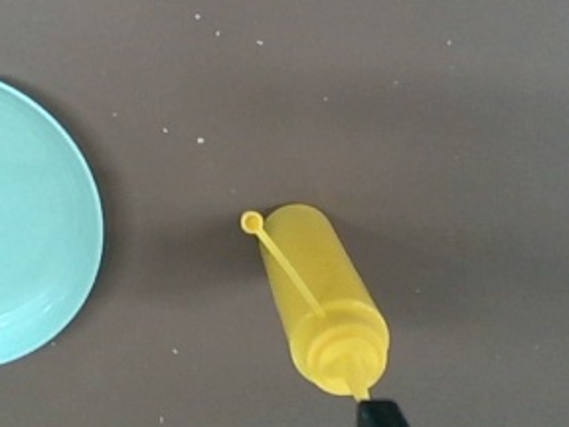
### does the camera sit more than 90 cm from the spot at x=295, y=80
no

### Say the depth of the spot at x=188, y=109. A rough figure will do.
47 cm

### Estimate the distance from the camera to the spot at x=413, y=119. A rough figure will do.
49 cm

### For this image, is the spot at x=508, y=115 less than 77 cm away from the camera?
yes

### how far away is the spot at x=508, y=115 from the spot at x=109, y=256
A rough figure will do.
27 cm

### Guess how far the spot at x=12, y=196 is from the lens. A rough figure will do.
47 cm

### Check whether the distance from the camera to the spot at x=336, y=287 exceeds 53 cm.
no

### Where along the depth axis is the spot at x=109, y=256, counting from the camera? A rough figure will do.
50 cm

